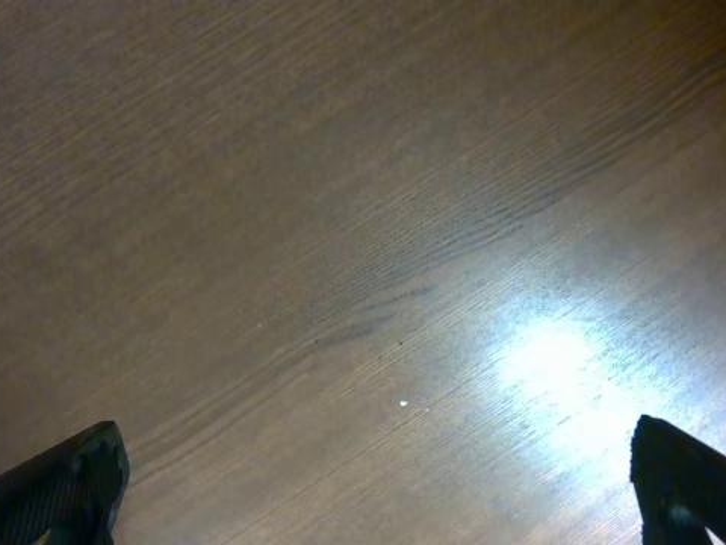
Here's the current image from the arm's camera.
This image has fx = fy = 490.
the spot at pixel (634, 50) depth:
33.9 centimeters
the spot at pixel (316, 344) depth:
33.2 centimeters
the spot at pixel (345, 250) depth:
32.5 centimeters
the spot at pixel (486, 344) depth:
35.6 centimeters
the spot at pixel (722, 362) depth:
39.9 centimeters
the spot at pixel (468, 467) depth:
37.0 centimeters
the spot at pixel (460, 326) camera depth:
35.0 centimeters
